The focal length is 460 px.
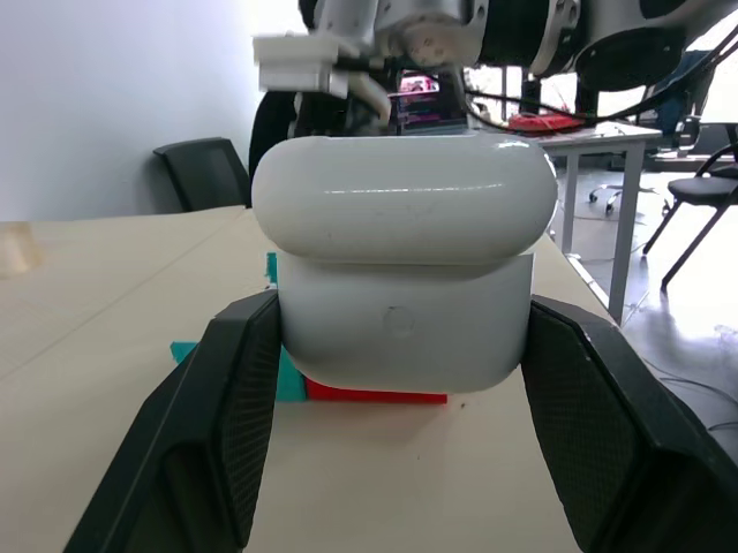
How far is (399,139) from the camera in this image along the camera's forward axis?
8.2 centimetres

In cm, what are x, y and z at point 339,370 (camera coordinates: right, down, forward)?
(-0.6, 1.9, 9.1)

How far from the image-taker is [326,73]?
0.243m

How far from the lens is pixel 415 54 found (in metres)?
0.293

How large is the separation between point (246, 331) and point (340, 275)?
19 mm

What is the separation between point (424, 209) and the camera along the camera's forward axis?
0.075m

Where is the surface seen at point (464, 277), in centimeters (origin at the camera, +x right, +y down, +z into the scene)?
(1.7, 0.0, 8.1)

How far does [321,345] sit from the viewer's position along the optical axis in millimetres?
89

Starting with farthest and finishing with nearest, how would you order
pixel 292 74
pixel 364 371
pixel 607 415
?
1. pixel 292 74
2. pixel 364 371
3. pixel 607 415

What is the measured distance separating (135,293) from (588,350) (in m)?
0.505

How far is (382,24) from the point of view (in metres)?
0.268

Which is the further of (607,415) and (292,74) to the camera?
(292,74)

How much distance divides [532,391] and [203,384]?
6.2 cm

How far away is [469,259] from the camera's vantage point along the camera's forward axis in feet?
0.256

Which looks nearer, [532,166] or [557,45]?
[532,166]

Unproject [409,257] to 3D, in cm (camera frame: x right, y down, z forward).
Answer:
(0.7, -0.4, 7.9)

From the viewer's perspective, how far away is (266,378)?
0.083m

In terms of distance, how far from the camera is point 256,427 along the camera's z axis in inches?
2.94

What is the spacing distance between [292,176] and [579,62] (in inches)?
11.28

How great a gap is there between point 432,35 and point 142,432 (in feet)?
0.945

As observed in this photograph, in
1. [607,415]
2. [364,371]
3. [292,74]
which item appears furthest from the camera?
[292,74]

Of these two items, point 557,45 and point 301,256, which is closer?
point 301,256

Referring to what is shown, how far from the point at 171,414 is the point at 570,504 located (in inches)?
2.52
